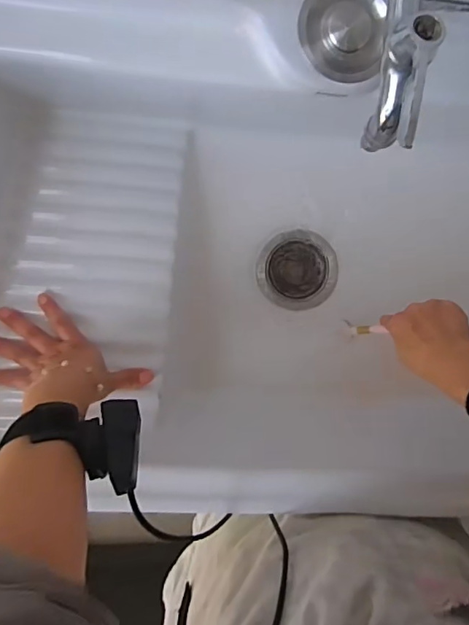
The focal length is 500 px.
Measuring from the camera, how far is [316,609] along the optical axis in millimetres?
394

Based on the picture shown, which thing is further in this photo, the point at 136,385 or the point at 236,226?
the point at 236,226

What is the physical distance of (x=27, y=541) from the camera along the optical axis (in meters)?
0.34

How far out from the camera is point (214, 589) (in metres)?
0.52

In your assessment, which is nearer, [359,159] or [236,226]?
[359,159]

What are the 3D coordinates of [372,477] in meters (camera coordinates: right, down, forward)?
(0.163, 0.190, 0.586)

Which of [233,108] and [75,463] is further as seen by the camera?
[233,108]

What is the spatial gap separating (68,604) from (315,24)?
17.16 inches

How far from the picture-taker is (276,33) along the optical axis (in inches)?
16.44

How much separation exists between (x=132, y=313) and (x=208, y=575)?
29.0 cm

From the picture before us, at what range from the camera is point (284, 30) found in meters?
0.41

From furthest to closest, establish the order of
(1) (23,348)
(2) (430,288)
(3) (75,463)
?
(2) (430,288)
(1) (23,348)
(3) (75,463)

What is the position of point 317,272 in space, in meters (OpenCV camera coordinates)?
(0.114, -0.056, 0.668)

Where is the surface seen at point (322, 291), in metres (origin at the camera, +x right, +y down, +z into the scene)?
(0.122, -0.031, 0.673)

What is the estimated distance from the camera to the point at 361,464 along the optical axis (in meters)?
0.59

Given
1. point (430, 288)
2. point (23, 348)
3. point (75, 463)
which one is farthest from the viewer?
point (430, 288)

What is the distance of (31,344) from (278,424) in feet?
0.97

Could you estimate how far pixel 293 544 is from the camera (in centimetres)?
48.1

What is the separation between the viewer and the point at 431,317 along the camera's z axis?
1.642 feet

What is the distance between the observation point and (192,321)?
641mm

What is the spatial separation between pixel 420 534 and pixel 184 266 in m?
0.39

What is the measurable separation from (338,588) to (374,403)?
0.25 metres

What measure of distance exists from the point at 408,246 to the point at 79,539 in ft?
1.57
